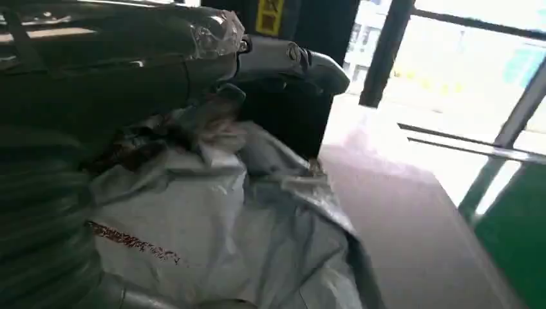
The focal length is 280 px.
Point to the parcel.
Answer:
(226, 219)

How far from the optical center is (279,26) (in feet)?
0.629
